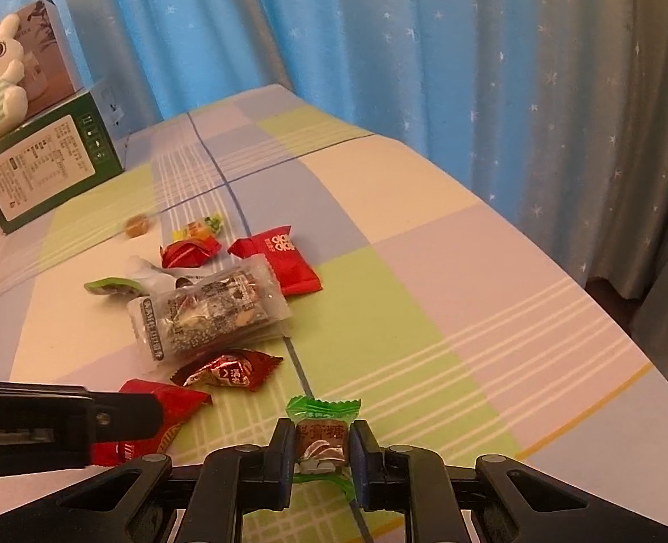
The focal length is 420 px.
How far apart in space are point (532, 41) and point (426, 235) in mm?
779

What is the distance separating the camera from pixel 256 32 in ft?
2.222

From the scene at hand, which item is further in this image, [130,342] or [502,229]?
[502,229]

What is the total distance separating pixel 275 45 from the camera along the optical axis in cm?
68.6

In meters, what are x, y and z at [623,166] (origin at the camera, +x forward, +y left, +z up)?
(0.925, -0.770, 0.308)

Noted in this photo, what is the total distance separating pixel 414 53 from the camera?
747 millimetres

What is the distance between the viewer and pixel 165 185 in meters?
0.444

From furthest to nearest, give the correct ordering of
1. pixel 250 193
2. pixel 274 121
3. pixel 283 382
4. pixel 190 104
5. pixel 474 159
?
pixel 474 159 → pixel 190 104 → pixel 274 121 → pixel 250 193 → pixel 283 382

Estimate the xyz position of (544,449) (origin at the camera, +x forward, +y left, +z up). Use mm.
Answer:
(160, -95, -76)

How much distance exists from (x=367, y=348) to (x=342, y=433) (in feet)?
0.307

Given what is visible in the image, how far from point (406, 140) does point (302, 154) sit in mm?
502

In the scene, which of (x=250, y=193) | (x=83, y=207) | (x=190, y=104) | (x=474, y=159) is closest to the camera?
(x=250, y=193)

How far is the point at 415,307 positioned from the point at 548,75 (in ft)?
2.836

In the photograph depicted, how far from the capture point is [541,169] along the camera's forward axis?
0.969 metres

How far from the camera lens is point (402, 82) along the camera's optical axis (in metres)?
0.791

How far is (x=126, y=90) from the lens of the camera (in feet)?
2.247

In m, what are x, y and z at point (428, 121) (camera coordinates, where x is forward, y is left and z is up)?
(0.865, -0.202, 0.328)

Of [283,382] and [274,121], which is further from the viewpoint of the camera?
[274,121]

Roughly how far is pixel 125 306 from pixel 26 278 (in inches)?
7.22

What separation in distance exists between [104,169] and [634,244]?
1335 millimetres

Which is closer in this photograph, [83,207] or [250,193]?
[250,193]

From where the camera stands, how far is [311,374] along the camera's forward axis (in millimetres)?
217

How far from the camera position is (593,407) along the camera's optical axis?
169mm
